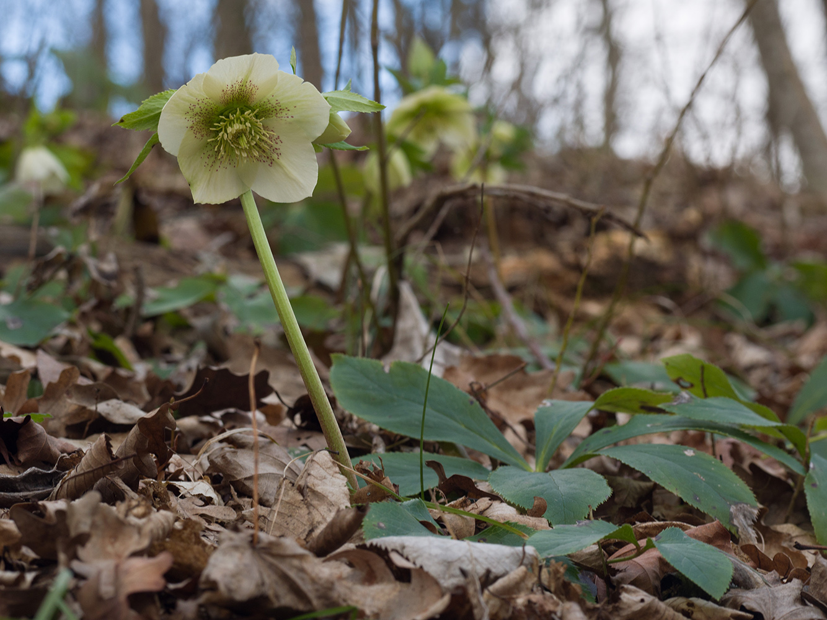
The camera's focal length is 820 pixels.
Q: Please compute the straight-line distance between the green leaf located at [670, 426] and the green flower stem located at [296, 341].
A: roughly 0.197 m
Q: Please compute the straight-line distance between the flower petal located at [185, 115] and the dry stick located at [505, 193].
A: roughly 0.202 m
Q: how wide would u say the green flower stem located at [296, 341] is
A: roughly 0.006 m
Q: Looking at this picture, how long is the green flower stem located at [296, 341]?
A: roughly 0.123 m
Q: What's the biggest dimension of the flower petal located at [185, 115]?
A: roughly 0.033 m
